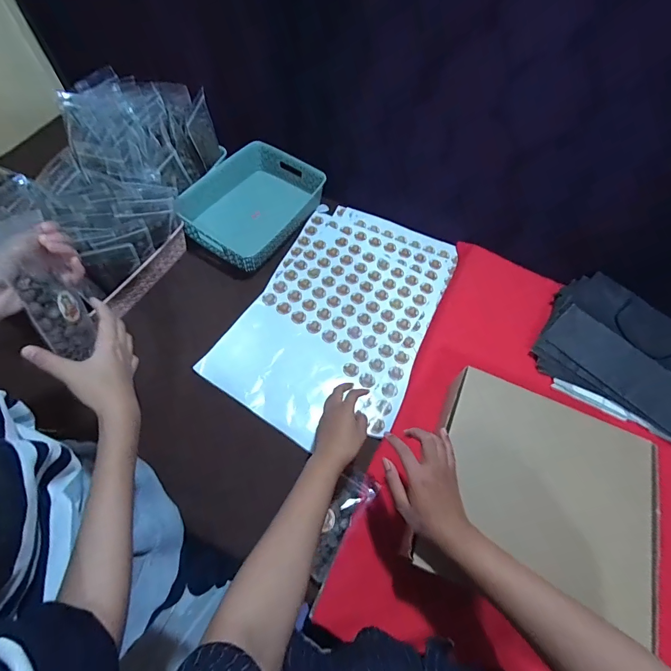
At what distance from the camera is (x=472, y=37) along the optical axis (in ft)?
1.88

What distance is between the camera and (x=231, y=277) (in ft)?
2.59

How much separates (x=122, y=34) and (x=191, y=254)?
697 mm

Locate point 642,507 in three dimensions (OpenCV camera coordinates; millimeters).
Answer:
(428, 239, 499)

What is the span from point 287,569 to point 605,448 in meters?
0.47

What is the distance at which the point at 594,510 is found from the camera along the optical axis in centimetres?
48.3

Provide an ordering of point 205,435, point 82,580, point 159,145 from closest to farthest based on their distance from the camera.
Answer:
1. point 82,580
2. point 205,435
3. point 159,145

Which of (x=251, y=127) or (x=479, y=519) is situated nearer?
(x=479, y=519)

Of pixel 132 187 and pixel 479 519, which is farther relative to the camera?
pixel 132 187

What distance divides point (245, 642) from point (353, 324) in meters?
0.55

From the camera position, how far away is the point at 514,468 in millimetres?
501

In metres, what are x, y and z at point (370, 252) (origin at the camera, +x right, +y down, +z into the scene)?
(0.084, -0.202, 0.872)

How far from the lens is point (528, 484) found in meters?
0.49

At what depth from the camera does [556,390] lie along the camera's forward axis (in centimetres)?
70.5

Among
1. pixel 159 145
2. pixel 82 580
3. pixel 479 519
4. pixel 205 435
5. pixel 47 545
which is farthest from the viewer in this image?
pixel 159 145

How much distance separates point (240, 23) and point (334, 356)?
670 millimetres

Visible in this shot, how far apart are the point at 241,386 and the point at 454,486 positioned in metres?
0.41

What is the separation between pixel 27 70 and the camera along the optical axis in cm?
100.4

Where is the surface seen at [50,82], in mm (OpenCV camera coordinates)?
(-826, -734, 1038)

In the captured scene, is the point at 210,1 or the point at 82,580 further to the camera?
the point at 210,1

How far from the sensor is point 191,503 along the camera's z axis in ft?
1.91

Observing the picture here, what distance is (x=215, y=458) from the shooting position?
63.4 cm

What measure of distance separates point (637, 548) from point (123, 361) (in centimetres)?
69.0
